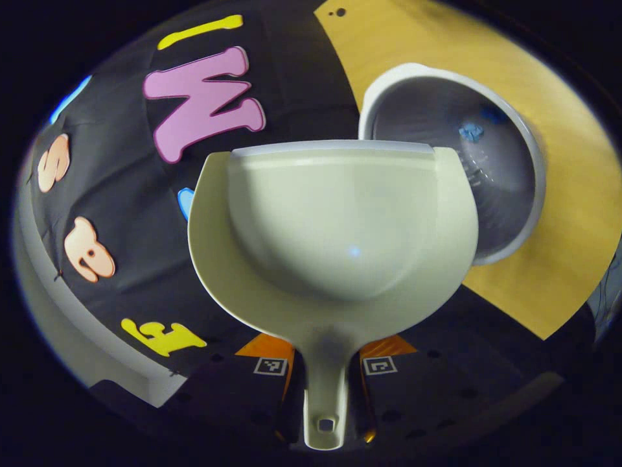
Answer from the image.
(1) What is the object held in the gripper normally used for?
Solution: Collecting swept-up dirt
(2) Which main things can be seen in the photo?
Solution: A dustpan, a bowl-like container, colourful letters, a tan board and gripper fingers
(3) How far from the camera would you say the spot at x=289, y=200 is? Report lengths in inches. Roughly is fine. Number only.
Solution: 5
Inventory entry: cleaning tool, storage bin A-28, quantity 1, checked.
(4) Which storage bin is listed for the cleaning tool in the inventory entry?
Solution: A-28
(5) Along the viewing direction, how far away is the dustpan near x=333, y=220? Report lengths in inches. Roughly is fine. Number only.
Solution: 5
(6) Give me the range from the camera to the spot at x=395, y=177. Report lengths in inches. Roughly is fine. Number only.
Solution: 5
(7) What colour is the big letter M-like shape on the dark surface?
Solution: It is pinkish purple.
